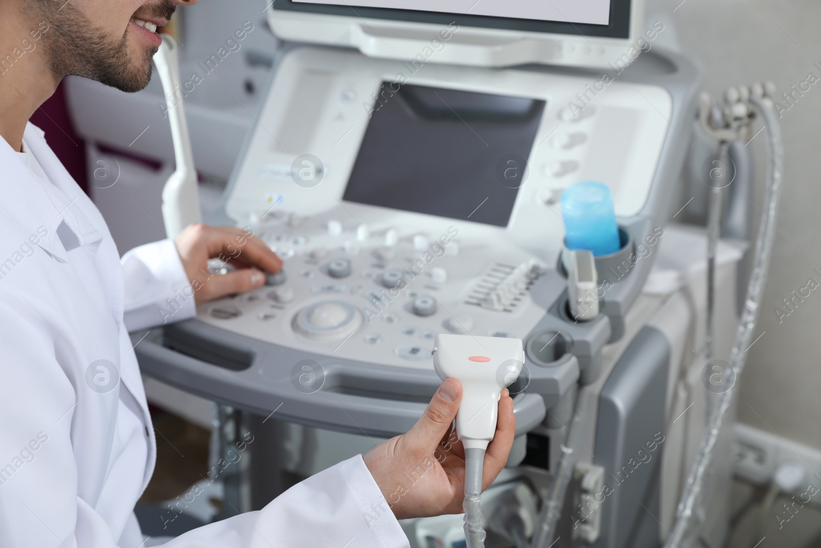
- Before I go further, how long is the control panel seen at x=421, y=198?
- 0.60 metres or so.
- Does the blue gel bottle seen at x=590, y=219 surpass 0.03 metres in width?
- Yep.
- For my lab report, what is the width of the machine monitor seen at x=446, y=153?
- Close to 0.22 metres.
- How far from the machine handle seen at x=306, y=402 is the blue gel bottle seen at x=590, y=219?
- About 0.36 metres apart.
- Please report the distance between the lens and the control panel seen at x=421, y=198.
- Roughly 1.39 metres.
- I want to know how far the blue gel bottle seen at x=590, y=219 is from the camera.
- It's roughly 1.24 metres from the lens.
